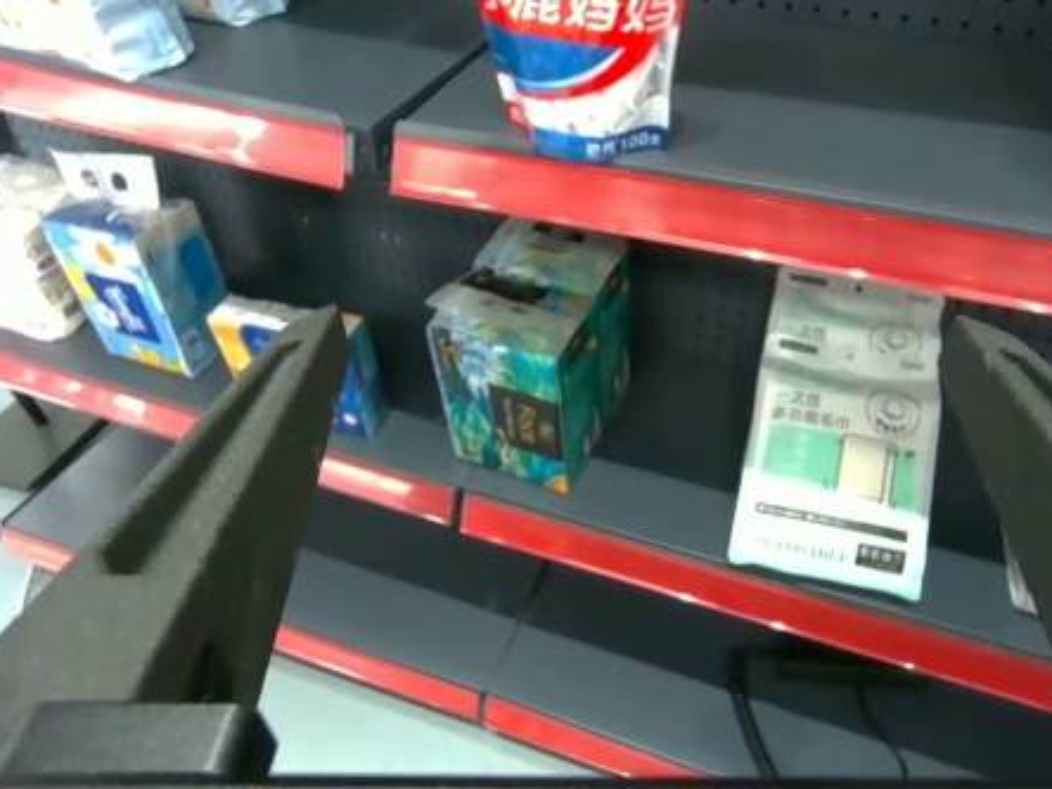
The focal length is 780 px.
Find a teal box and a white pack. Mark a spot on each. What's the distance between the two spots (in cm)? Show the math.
Teal box: pixel (131, 252), depth: about 76.7 cm
White pack: pixel (837, 479), depth: about 70.2 cm
Difference in the image plane: about 71.6 cm
Depth difference = 76.7 - 70.2 = 6.5 cm
Distance = sqrt(difference in the image plane^2 + depth difference^2) = sqrt(71.6^2 + 6.5^2) = 71.9 cm
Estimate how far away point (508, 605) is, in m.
1.032
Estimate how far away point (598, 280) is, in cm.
71.8
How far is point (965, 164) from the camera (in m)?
0.486
